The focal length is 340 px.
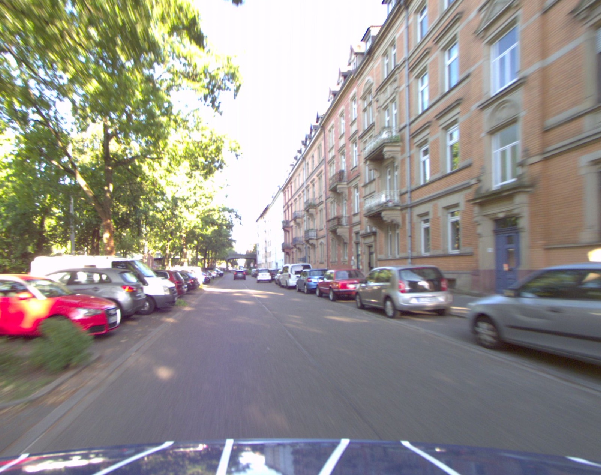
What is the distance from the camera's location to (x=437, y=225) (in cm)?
1802

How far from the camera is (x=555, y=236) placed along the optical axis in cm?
1211

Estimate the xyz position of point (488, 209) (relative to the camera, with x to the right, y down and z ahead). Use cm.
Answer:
(661, -92, 1450)

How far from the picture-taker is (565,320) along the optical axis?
521 centimetres

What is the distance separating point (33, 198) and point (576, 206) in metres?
21.4

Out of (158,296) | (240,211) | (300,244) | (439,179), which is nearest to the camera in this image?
(158,296)

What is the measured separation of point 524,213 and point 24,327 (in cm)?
1442

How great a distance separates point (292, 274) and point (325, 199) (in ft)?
46.2

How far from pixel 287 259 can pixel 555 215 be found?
5226 centimetres

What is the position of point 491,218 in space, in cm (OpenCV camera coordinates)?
(671, -58, 1446)

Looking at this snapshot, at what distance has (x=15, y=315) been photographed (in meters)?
5.52

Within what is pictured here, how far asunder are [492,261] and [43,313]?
14738 mm

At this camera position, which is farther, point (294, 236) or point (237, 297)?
point (294, 236)

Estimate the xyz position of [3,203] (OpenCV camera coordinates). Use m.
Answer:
(-19.97, -2.42, 19.61)

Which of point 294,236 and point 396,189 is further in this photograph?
point 294,236

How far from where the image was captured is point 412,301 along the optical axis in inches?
382

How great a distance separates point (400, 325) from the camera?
31.4ft

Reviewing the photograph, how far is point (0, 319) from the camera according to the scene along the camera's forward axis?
546cm

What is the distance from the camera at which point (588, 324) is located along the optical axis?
16.3 feet

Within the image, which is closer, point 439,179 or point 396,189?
point 439,179

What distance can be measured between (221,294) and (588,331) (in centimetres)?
1894

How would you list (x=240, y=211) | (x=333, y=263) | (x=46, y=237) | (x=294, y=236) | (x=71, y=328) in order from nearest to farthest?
(x=71, y=328), (x=46, y=237), (x=333, y=263), (x=240, y=211), (x=294, y=236)

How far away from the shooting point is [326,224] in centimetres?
3670
